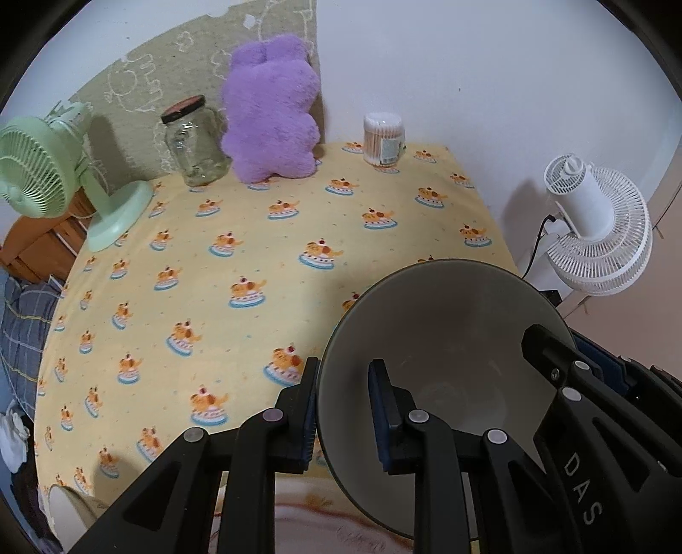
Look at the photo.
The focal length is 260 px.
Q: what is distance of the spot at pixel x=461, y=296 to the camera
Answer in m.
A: roughly 0.124 meters
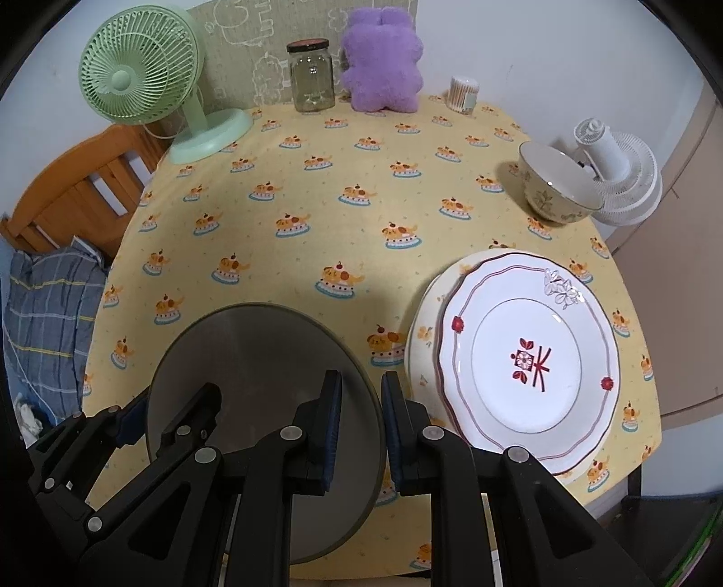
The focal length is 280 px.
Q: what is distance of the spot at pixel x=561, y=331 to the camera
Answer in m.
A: roughly 0.200 meters
